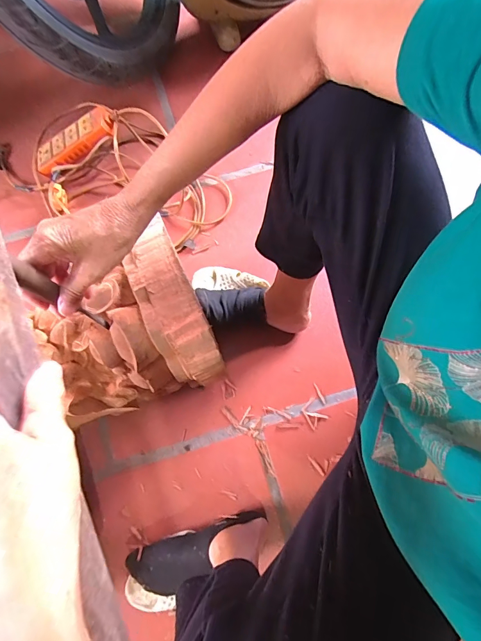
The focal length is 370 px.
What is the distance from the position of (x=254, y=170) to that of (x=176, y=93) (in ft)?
0.843

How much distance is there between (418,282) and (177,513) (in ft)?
1.798

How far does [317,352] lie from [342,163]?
428mm

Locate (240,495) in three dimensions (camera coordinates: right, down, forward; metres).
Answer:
(0.001, 0.304, 0.636)

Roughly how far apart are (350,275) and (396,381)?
127 mm

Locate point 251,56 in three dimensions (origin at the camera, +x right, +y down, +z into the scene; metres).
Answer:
(0.009, -0.206, 0.287)

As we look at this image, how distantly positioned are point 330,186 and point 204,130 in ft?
0.401

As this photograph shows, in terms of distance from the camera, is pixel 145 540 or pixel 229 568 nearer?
pixel 229 568

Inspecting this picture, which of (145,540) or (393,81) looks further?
(145,540)

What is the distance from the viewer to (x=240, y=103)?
0.299 meters

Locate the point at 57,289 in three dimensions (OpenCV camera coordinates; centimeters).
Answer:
(-17.1, -2.9, 34.4)

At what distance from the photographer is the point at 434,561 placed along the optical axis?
0.782 feet

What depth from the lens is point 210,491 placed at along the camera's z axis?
2.088 feet

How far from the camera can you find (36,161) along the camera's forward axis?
0.767 metres

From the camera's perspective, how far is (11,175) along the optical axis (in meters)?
0.792

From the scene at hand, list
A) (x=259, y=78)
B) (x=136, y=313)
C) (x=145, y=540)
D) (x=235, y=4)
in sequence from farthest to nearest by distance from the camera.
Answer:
1. (x=235, y=4)
2. (x=145, y=540)
3. (x=136, y=313)
4. (x=259, y=78)

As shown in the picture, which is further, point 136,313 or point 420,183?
point 136,313

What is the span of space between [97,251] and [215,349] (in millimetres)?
168

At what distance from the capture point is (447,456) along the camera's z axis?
230mm

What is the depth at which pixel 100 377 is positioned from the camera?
0.478 metres

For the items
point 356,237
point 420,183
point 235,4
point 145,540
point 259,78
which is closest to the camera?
point 259,78

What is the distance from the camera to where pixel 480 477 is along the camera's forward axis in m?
0.206

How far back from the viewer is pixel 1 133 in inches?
32.19
